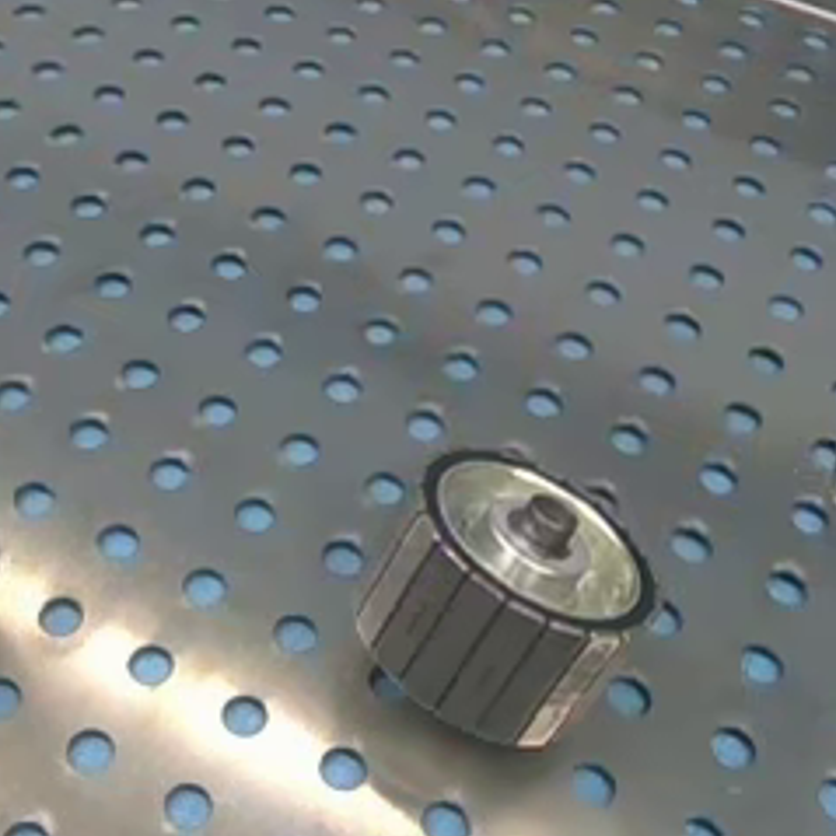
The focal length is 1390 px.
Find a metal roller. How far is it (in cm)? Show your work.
Position in the image: (501, 606)
Endpoints: (444, 721), (569, 487)
Apparent size = sqrt((569 - 444)^2 + (721 - 487)^2) = 265 px
True size ≈ 3.8 cm
Depth = focal length * true size / apparent size = 1390 * 3.8 / 265 = 19.9 cm
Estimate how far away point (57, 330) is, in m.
0.261
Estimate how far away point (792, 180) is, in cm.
30.8
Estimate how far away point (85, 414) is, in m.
0.245
